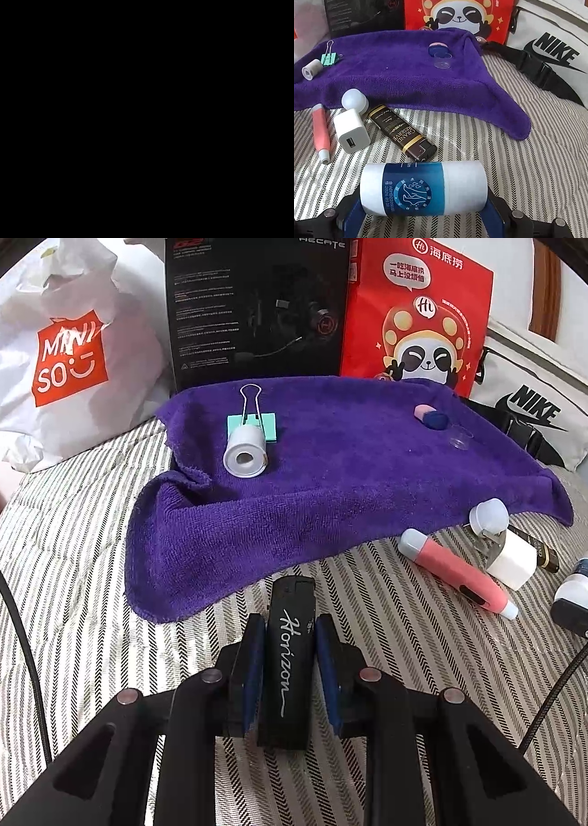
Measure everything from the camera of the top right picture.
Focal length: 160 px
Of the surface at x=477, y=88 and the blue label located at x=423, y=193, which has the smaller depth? The blue label located at x=423, y=193.
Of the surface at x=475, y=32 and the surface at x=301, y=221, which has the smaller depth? The surface at x=301, y=221.
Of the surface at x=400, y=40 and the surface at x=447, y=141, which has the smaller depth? The surface at x=447, y=141.
